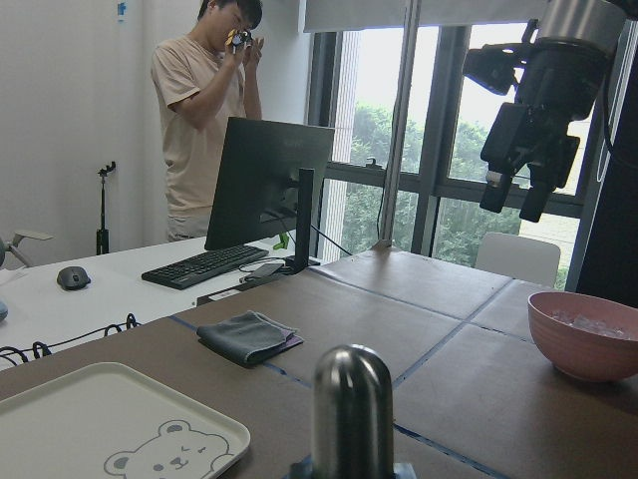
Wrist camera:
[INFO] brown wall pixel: not in the image
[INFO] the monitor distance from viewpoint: 122.3 centimeters
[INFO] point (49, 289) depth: 114.2 centimeters
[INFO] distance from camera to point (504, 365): 74.9 centimeters
